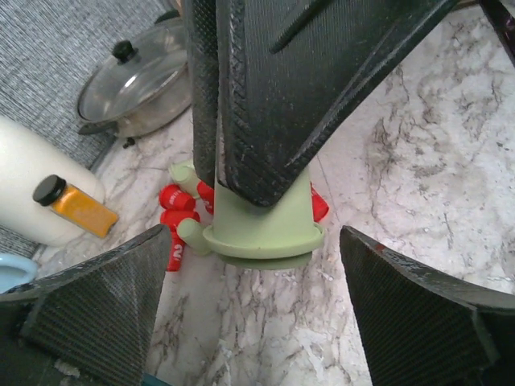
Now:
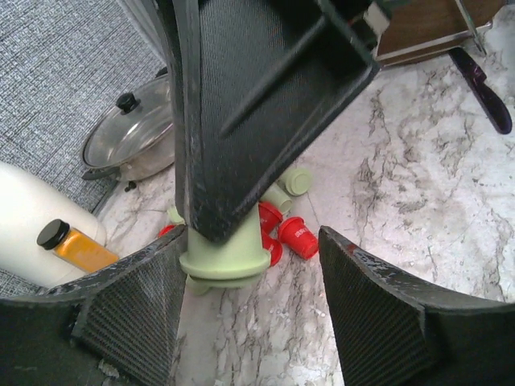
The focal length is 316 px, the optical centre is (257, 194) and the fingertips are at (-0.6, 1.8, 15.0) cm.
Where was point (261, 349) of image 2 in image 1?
[266, 311]
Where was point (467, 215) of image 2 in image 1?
[488, 182]
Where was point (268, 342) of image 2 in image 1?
[273, 304]
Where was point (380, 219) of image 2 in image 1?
[394, 182]
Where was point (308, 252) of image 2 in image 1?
[317, 215]
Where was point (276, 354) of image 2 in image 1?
[281, 316]
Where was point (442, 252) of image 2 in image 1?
[460, 219]
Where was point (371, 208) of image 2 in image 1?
[385, 171]
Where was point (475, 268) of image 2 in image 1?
[493, 237]
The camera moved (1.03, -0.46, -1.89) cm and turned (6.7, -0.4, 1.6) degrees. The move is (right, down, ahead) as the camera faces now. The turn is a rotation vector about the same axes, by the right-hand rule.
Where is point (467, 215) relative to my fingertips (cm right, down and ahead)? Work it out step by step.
In image 1: (488, 182)
Lens distortion: small
Without the rotation = (488, 182) rotated by (-6.7, 0.4, -1.6) degrees = (492, 213)
Parallax in x = 492 - 467 = 25 px
Pixels from centre = 492 - 257 = 235 px
Depth = (focal length · move right - pixels from centre · move ahead) / parallax = (316 · 1.03 - 235 · (-1.89)) / 25 = (325.48 - (-444.15)) / 25 = 769.63 / 25 = 30.8 cm
Right of the camera ≈ 20.7 cm
Down from the camera ≈ 2.1 cm
From the fingertips = (right, down, depth) - fingertips = (20.7, 2.1, 30.8) - (-0.6, 1.8, 15.0) = (21.3, 0.3, 15.8) cm
Between the fingers? no
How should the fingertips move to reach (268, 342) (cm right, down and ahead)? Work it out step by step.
In image 1: (273, 304)
Lens distortion: small
Without the rotation = (273, 304) rotated by (-6.7, 0.4, -1.6) degrees = (280, 347)
Parallax in x = 280 - 268 = 12 px
Pixels from centre = 280 - 257 = 23 px
Depth = (focal length · move right - pixels from centre · move ahead) / parallax = (316 · 1.03 - 23 · (-1.89)) / 12 = (325.48 - (-43.47)) / 12 = 368.95 / 12 = 30.7 cm
Right of the camera = (x - centre x) · depth / focal length = (268 - 257) · 30.7 / 316 = 1.1 cm
Down from the camera = (y - centre y) · depth / focal length = (342 - 194) · 30.7 / 316 = 14.4 cm
From the fingertips = (right, down, depth) - fingertips = (1.1, 14.4, 30.7) - (-0.6, 1.8, 15.0) = (1.7, 12.6, 15.7) cm
Between the fingers? no
